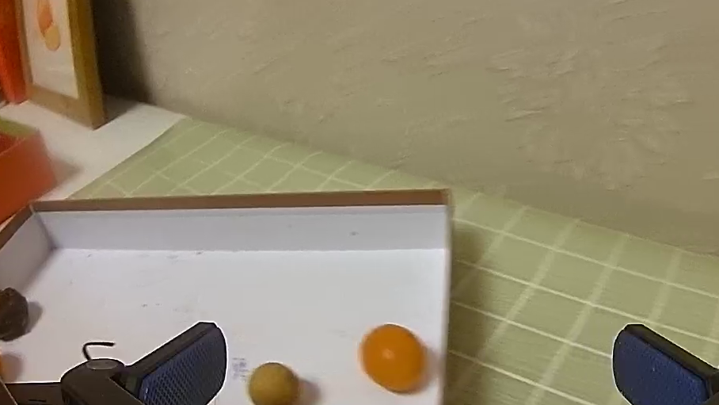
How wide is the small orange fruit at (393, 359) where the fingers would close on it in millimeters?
Approximately 34 millimetres.
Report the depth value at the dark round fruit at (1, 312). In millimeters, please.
About 307 millimetres from the camera.
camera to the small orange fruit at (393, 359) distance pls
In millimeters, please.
The small orange fruit at (393, 359) sits about 269 millimetres away.
